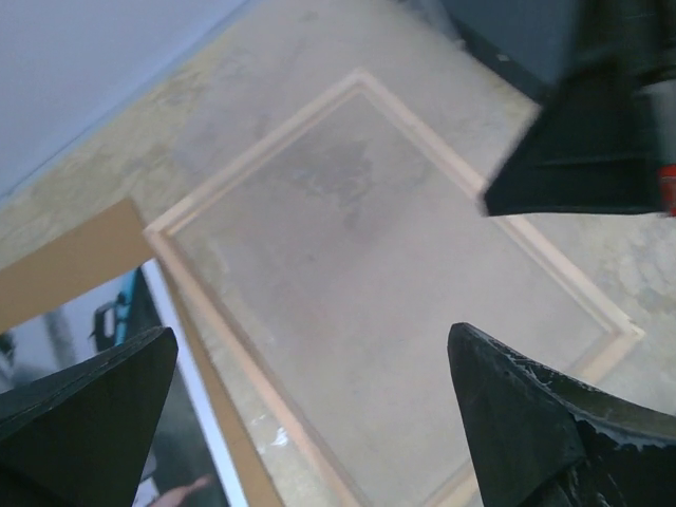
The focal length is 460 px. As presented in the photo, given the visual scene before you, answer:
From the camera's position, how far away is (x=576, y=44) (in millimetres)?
167

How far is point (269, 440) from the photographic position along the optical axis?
459 mm

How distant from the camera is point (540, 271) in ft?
1.606

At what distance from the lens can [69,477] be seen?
86 mm

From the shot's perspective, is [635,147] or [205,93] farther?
[205,93]

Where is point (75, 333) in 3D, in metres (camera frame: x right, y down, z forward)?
(-0.297, 0.090, 0.506)

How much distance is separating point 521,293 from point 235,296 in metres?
0.313

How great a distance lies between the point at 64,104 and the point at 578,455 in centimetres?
67.2

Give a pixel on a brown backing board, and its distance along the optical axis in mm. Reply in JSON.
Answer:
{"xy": [29, 280], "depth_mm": 534}

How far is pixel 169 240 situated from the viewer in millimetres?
537

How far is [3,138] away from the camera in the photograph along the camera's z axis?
0.550 meters

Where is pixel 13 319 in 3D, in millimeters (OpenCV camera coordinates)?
(-378, 77, 520)

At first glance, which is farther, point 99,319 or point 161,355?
point 99,319

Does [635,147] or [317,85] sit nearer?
[635,147]

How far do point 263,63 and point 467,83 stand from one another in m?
0.266

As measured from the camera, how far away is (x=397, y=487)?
0.437 metres

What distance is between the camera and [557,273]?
48.7 centimetres

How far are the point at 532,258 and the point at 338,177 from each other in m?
0.237
